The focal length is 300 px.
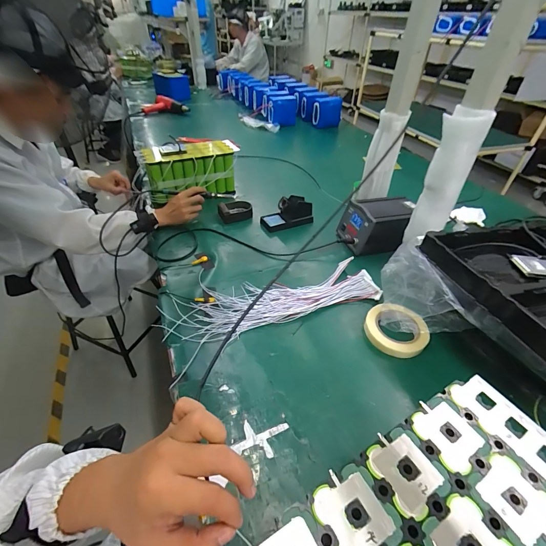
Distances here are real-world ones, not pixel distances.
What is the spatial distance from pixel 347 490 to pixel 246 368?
27.0cm

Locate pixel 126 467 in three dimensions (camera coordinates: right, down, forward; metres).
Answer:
(-0.127, 0.168, 0.258)

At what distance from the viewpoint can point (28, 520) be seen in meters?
0.27

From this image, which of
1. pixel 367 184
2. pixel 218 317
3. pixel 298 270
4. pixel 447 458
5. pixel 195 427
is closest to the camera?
pixel 195 427

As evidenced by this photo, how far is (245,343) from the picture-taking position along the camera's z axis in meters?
0.56

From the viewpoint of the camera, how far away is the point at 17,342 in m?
0.98

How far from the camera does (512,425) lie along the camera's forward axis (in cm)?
33.2

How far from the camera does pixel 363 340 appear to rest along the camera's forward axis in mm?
611

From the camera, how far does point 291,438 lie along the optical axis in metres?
0.44

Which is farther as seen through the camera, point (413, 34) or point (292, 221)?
point (292, 221)

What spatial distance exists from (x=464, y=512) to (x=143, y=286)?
54.87 inches

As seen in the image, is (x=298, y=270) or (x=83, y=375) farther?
(x=83, y=375)

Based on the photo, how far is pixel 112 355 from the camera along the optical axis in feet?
4.47

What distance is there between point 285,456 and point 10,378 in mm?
1026

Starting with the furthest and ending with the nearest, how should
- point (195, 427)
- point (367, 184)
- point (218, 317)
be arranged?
point (367, 184), point (218, 317), point (195, 427)

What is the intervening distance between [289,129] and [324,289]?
1299 mm

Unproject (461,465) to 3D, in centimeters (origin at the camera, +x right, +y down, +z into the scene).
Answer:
(19.1, 19.5, 30.0)

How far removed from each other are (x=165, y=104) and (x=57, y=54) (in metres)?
1.15

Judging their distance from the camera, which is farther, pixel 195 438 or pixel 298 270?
pixel 298 270

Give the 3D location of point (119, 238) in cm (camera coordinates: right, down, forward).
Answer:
(-40.8, -9.1, 79.2)

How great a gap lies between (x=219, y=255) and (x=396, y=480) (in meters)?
0.58

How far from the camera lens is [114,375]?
135.6 centimetres

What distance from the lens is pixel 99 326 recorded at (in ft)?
3.81
